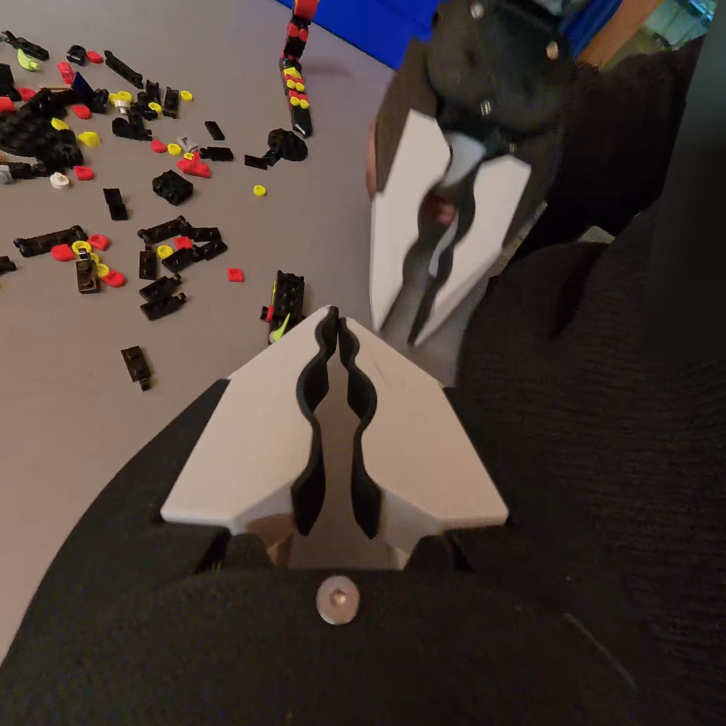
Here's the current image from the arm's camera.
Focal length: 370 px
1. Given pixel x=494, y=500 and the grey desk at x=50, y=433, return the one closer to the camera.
The closer one is pixel x=494, y=500.
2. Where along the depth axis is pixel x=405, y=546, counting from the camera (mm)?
75 mm or so.
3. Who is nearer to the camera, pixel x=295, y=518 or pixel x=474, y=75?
I'd say pixel x=295, y=518.
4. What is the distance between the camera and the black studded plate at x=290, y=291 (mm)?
It's 207 mm away.
